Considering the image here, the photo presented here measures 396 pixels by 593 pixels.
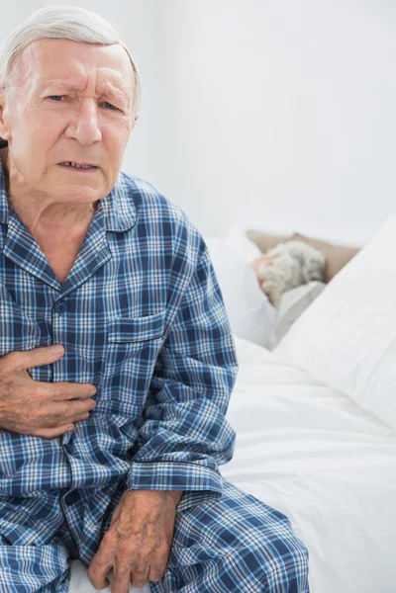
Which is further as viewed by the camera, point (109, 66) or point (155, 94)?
point (155, 94)

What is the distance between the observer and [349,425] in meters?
1.51

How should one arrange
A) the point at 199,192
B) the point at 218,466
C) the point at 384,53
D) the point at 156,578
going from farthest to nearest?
the point at 199,192
the point at 384,53
the point at 218,466
the point at 156,578

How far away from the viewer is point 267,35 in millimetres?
2564

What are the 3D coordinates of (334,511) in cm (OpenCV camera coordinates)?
(24, 39, 120)

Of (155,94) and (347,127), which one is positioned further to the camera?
(155,94)

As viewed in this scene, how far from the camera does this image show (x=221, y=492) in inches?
43.0

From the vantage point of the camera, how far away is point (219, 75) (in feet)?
9.54

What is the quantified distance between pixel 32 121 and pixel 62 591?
716 mm

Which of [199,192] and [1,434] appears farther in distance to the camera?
[199,192]

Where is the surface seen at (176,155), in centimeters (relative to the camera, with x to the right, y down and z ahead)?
(-10, -69, 330)

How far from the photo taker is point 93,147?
1.07m

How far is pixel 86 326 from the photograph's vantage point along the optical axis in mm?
1132

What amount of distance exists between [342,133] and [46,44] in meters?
1.43

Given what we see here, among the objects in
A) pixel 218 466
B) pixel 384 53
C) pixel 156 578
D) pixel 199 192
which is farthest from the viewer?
pixel 199 192

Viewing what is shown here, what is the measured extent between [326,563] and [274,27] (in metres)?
2.02

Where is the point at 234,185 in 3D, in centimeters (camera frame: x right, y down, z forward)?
(16, -48, 291)

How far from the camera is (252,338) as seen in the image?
216cm

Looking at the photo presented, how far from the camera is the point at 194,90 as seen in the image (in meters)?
3.09

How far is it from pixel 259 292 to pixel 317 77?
2.61ft

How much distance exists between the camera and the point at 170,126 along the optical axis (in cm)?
330

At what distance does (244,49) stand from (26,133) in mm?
1875

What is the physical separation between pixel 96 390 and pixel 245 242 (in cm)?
145
